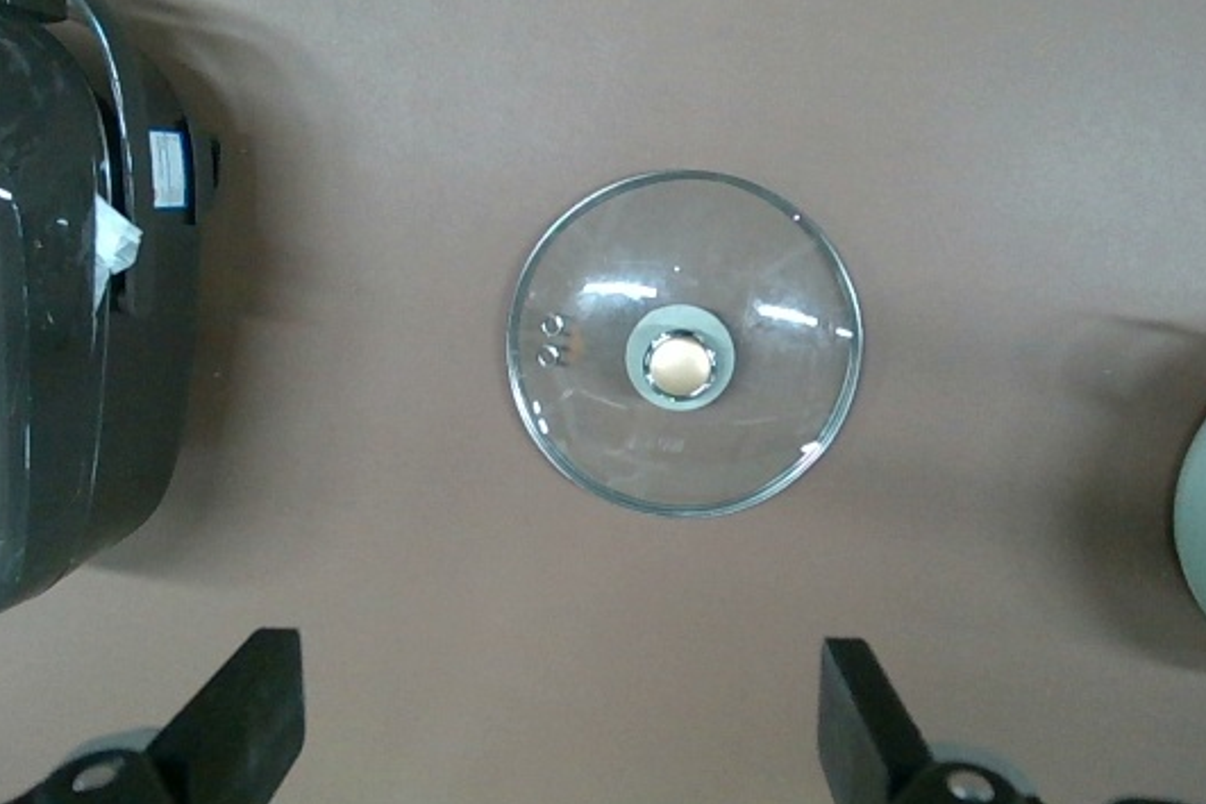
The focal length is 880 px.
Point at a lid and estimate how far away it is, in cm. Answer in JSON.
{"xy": [768, 412], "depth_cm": 61.0}
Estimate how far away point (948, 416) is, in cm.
60.4
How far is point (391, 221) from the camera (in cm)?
60.1
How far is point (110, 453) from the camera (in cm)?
50.3
